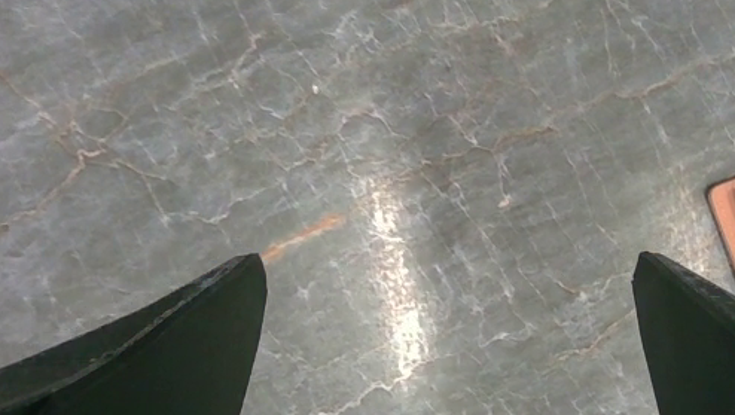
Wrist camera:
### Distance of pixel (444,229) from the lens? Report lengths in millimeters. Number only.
310

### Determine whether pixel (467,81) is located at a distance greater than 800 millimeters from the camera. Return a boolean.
False

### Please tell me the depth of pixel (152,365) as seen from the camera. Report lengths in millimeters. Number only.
100

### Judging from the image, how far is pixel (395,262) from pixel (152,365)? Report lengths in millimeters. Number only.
221

